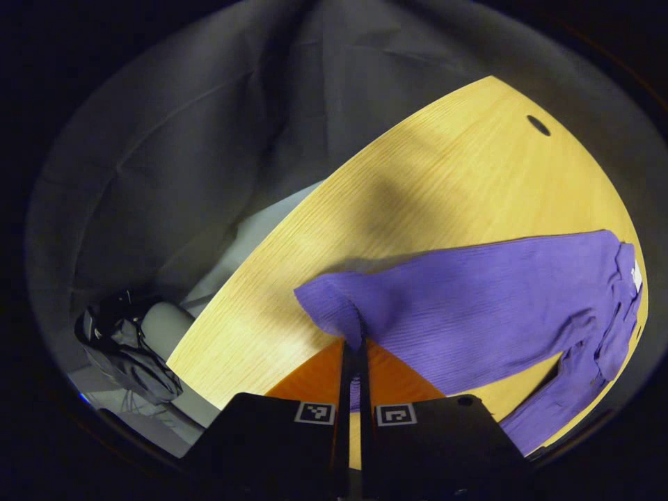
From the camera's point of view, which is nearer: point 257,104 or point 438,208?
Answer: point 438,208
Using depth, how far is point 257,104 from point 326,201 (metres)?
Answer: 0.534
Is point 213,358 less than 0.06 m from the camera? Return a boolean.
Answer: false
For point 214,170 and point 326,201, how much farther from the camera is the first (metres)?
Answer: 0.337
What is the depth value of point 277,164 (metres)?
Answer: 0.696
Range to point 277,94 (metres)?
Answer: 0.465
